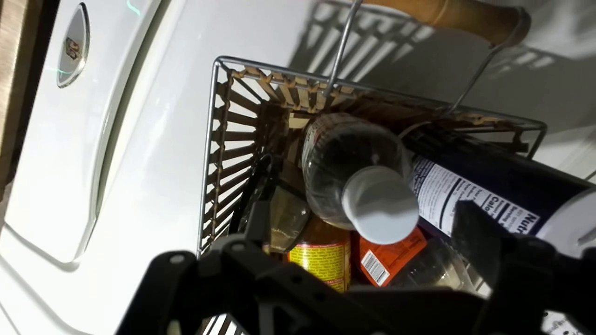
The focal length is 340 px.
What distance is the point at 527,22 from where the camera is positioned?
20.0cm

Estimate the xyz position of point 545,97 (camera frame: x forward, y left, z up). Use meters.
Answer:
(0.371, -0.265, 0.079)

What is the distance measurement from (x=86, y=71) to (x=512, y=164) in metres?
0.402

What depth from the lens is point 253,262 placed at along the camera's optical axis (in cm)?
10.4

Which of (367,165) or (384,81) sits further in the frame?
(384,81)

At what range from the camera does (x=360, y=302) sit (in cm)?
8.7

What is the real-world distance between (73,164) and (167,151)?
115 mm

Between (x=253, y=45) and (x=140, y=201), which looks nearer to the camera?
(x=253, y=45)

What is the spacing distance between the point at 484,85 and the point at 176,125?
0.329 meters

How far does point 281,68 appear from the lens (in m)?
0.235

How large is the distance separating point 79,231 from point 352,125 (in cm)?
38.6

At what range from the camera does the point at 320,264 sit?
0.324 meters

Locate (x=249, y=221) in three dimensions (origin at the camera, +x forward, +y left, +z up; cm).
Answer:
(13.1, 2.0, -2.0)

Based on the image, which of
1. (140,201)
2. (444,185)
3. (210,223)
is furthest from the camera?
(140,201)

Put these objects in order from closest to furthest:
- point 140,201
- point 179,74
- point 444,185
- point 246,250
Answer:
point 246,250 → point 444,185 → point 179,74 → point 140,201

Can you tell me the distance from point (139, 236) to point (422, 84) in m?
0.373

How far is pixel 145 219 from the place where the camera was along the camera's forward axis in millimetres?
412

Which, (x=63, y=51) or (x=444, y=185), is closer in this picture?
(x=444, y=185)

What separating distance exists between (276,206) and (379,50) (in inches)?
7.47

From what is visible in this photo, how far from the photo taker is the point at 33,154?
408mm

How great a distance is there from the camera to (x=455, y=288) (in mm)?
325

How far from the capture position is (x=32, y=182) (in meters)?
0.416

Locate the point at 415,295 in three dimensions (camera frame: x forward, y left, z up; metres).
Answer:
(0.093, -0.031, -0.034)
